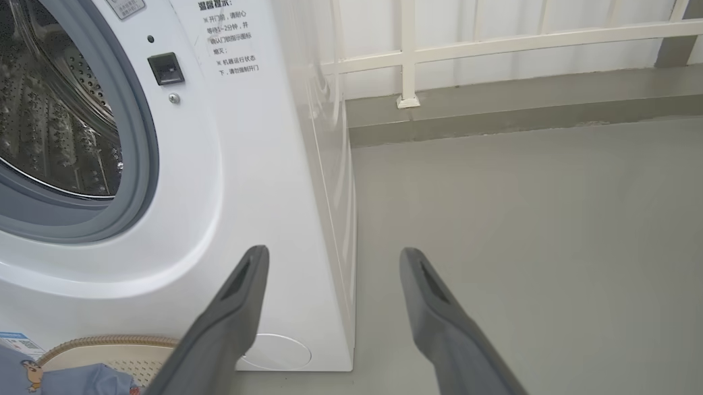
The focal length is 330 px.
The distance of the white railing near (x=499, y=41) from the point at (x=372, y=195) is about 590 millimeters.
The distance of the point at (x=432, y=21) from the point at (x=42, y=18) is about 904 millimeters.
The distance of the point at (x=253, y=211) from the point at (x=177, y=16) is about 161 millimeters.
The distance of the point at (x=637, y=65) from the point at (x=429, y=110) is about 710 millimeters.
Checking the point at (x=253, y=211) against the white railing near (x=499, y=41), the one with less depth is the point at (x=253, y=211).
